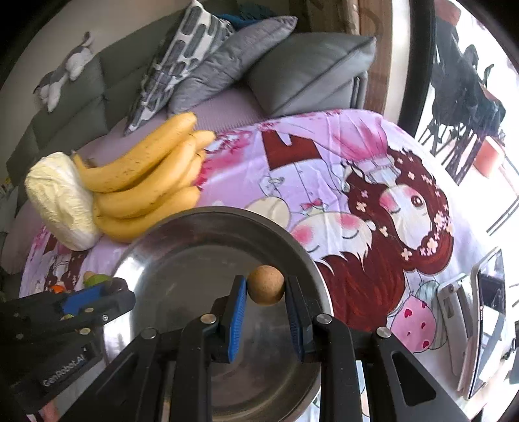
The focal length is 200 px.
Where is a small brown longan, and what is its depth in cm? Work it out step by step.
Location: (265, 281)
Opposite edges: (265, 265), (265, 305)
Span in pixels = 305 - 265 = 40 px
Actual span ≈ 2.4 cm
Distance from the camera = focal length · actual span / span in pixels = 200 · 2.4 / 40 = 12.0 cm
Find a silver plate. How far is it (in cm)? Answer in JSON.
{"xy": [186, 263], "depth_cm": 21.3}
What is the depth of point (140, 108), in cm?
39.7
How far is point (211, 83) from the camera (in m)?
0.39
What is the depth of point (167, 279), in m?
0.20
